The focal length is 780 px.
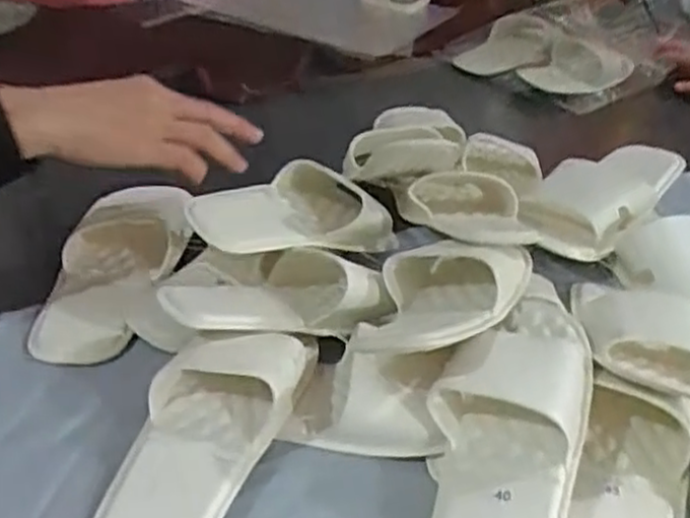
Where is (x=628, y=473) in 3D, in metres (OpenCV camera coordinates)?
(0.207, 0.157, 0.559)

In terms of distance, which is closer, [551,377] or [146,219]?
[551,377]

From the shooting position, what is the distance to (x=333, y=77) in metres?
1.164

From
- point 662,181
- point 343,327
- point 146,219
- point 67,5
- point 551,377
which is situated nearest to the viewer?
point 551,377

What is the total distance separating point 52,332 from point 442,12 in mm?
1009

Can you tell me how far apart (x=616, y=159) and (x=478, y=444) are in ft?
1.550

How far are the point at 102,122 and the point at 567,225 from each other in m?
0.458

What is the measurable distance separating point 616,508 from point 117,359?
40.0 centimetres

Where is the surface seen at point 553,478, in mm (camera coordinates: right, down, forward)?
(137, 145, 507)

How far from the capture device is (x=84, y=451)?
1.814 feet

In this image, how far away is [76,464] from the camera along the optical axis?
0.544 meters

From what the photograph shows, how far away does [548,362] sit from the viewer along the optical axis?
1.782 ft

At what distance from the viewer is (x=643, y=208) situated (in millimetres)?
795

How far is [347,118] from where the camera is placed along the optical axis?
1.073 metres

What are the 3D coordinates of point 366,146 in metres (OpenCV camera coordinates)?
(0.023, -0.116, 0.806)

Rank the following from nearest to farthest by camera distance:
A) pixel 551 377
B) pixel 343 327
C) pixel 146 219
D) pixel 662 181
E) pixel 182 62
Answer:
pixel 551 377
pixel 343 327
pixel 146 219
pixel 662 181
pixel 182 62

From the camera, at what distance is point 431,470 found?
55.4cm

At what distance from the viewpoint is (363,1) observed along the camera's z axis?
52.50 inches

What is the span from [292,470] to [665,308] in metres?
0.312

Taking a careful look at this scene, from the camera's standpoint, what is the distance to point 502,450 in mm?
537

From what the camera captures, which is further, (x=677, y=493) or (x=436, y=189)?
(x=436, y=189)

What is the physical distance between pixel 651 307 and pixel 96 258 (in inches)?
19.25

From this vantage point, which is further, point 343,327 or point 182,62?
point 182,62
